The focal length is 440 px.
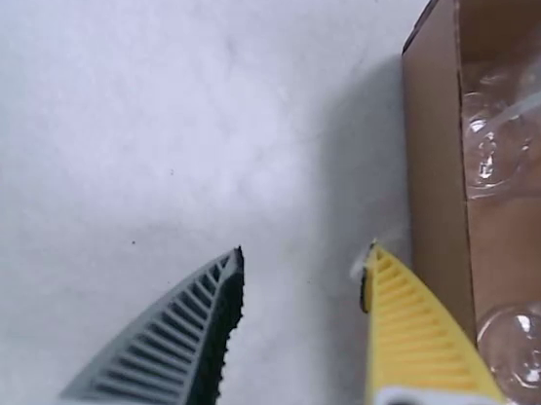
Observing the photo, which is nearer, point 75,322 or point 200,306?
point 200,306

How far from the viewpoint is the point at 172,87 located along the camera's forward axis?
0.166 m

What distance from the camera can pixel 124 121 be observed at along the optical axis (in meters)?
0.165

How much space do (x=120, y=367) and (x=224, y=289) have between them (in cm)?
3.4

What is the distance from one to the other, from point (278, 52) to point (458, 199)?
89mm

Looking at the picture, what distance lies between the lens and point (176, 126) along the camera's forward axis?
166 mm

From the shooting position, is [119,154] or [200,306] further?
[119,154]

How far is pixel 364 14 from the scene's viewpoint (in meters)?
0.170

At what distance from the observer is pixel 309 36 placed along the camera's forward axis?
6.65 inches

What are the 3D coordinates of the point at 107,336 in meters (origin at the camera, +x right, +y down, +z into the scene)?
(-0.060, 0.049, 0.164)

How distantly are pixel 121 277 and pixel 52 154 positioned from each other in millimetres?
53

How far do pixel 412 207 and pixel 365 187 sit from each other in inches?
0.74

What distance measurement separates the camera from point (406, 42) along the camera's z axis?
162 mm

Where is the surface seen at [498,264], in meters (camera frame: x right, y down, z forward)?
(0.083, 0.022, 0.164)

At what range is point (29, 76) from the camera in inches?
6.46

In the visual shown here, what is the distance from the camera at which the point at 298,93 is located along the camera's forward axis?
168 millimetres

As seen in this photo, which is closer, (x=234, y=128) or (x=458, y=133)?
(x=458, y=133)

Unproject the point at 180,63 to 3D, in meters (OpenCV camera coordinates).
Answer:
(-0.034, -0.053, 0.167)

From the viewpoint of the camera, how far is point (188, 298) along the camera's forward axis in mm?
109

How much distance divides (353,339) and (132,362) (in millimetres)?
100

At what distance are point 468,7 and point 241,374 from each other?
0.472ft
